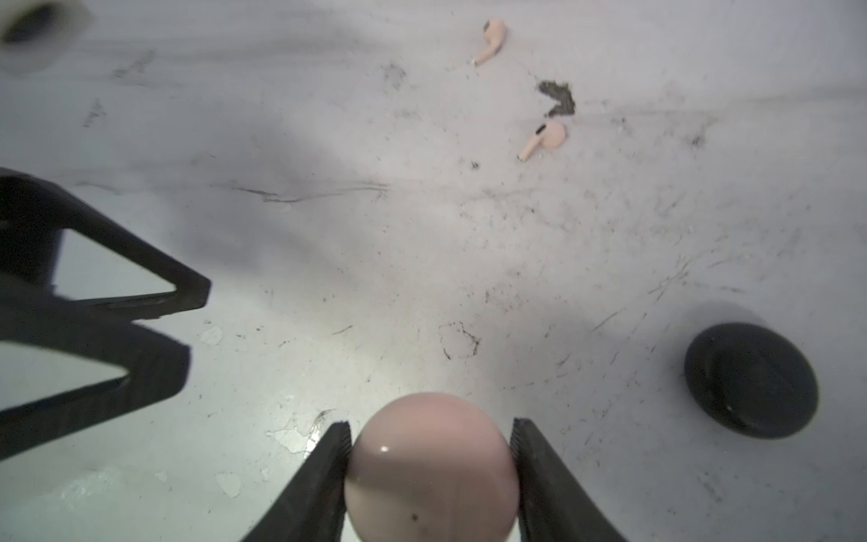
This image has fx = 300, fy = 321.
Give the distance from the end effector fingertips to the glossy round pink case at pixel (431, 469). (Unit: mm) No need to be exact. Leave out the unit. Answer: 20
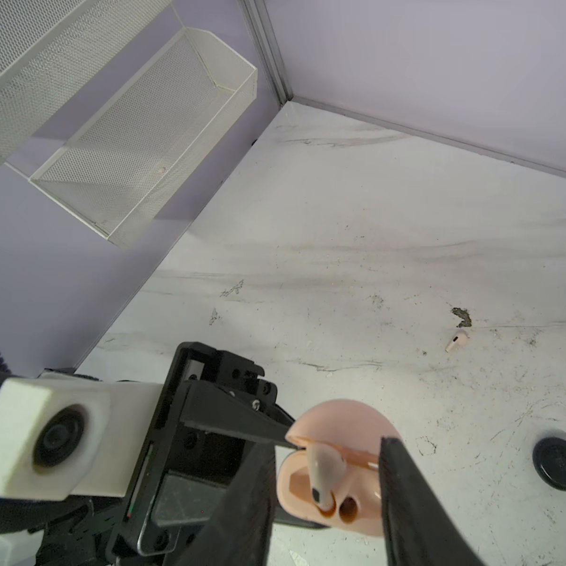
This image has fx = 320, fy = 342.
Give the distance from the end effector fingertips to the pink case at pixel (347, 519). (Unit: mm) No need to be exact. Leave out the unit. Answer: 37
